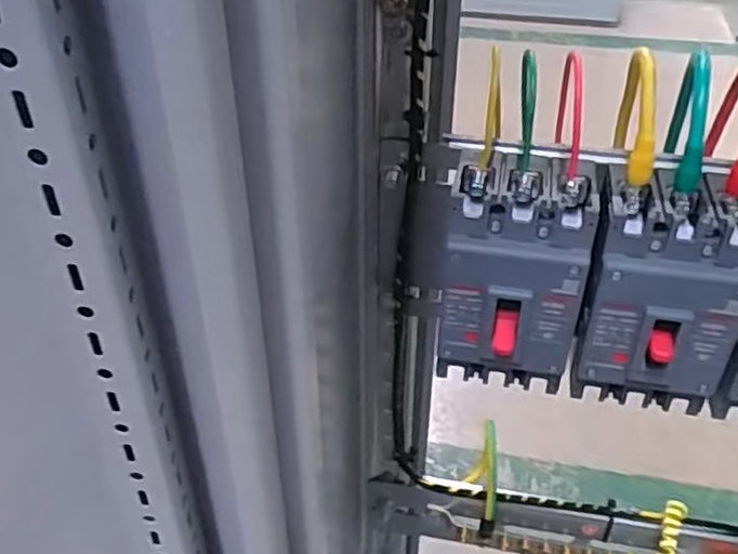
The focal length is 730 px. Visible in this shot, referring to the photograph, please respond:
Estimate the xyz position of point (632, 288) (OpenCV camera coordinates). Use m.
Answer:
(0.135, 0.006, 0.372)

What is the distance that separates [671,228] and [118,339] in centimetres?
27.2

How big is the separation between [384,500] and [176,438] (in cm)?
39.6

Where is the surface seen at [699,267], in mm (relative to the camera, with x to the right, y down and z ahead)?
(167, -5, 366)

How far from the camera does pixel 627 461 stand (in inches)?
47.53

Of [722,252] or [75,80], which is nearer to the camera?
[75,80]

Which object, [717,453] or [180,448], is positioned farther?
[717,453]

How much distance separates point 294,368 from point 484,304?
0.166 metres

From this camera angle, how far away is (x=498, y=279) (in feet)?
1.269

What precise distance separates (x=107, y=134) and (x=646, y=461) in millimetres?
1183

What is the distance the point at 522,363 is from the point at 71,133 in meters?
0.295

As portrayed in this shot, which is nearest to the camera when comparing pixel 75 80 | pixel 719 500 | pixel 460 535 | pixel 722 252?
pixel 75 80

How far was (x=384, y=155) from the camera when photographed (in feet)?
1.445

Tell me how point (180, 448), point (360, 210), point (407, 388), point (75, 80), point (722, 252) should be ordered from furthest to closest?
point (407, 388)
point (360, 210)
point (722, 252)
point (180, 448)
point (75, 80)

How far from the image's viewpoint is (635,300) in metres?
0.373

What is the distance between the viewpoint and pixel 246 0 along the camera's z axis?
30.0 cm

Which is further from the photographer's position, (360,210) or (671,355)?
(360,210)

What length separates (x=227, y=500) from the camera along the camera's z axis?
1.078 feet

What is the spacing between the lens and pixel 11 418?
2.354 feet

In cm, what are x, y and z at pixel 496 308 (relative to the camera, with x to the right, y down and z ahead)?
(7.0, 1.7, 39.7)

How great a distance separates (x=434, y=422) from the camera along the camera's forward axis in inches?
48.82

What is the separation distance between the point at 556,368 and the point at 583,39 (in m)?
2.521

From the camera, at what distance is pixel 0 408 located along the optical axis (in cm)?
70.4
